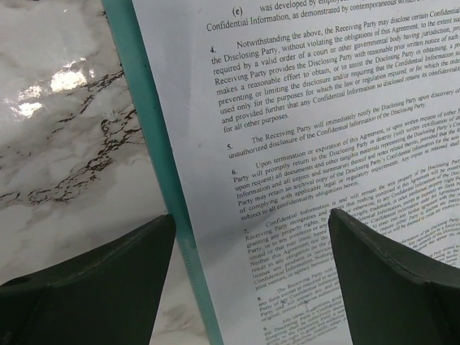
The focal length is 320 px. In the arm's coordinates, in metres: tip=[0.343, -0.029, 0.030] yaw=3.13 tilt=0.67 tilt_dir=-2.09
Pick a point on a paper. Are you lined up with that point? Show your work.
Paper: at (317, 94)
Where the gripper would land if lowered straight down: (238, 204)
Offset right in the image ~ 0.042 m
Offset up in the image ~ 0.053 m
Image right, in the arm's axes = (cos(yaw), sin(yaw)) = (cos(3.13), sin(3.13)) = (-1.000, 0.012)
Image up, in the arm's axes = (-sin(yaw), cos(yaw)) = (-0.012, -1.000)
Move = offset right * image right + offset up * image up = 0.042 * (-1.000, 0.012) + 0.053 * (-0.012, -1.000) = (-0.043, -0.052) m
Goal = tip + move = (0.343, -0.029) + (-0.043, -0.052) = (0.300, -0.081) m
Length of the move = sqrt((-0.043)**2 + (-0.052)**2) = 0.067 m
Lined up (within 0.02 m)? 0.067 >= 0.02, so no
